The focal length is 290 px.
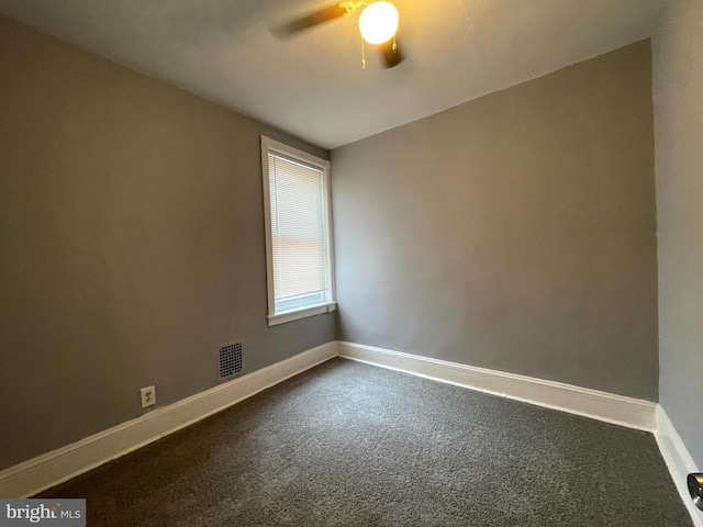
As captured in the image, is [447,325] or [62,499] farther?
[447,325]

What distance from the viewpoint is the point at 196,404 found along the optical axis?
6.79ft

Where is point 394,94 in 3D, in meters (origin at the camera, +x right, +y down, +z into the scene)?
(0.34, -1.30, 2.24)

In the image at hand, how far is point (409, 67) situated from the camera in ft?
6.26

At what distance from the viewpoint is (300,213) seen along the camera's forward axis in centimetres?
298

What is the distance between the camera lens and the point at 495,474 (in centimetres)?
146

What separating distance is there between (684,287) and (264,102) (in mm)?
2793

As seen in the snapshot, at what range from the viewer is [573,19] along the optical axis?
5.10ft

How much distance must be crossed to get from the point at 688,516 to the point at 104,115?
3.47 m

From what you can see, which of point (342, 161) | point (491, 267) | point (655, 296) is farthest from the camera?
point (342, 161)

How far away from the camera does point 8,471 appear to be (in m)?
1.36

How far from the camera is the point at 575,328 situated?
78.9 inches

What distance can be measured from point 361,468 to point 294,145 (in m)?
2.72

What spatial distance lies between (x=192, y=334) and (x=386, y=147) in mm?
2343

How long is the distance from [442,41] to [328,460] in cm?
247

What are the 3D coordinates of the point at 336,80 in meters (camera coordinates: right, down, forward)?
(-0.10, -1.28, 2.03)

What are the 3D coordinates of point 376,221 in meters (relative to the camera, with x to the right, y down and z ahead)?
(0.25, -0.43, 2.94)

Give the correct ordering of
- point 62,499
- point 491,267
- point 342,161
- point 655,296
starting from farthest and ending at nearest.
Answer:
point 342,161, point 491,267, point 655,296, point 62,499

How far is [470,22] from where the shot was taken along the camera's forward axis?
5.13 feet

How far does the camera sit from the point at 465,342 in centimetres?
246

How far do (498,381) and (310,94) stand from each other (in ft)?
8.72

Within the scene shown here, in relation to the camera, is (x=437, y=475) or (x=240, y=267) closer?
(x=437, y=475)

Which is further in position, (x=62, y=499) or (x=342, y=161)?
(x=342, y=161)
